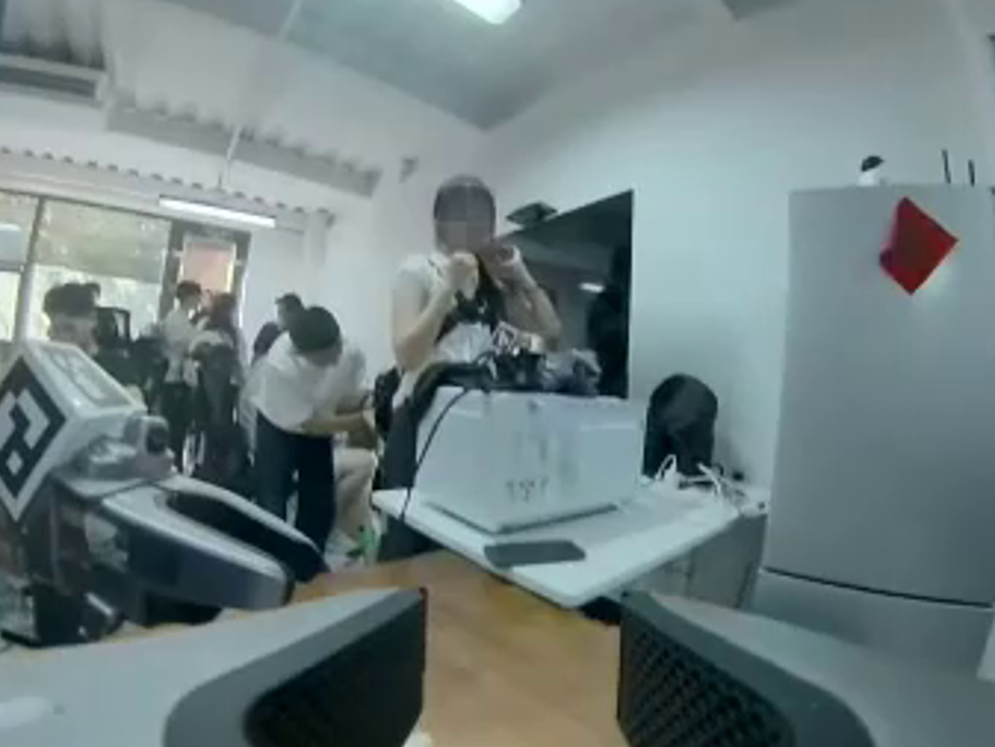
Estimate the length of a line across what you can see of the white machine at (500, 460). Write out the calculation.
True span ≈ 50.3 cm
Opposite edges: (420, 454), (638, 471)
Apparent span = √((638 - 420)² + (471 - 454)²) = 219 px
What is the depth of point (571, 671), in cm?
43.4
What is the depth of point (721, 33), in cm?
154.3
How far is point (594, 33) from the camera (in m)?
1.87
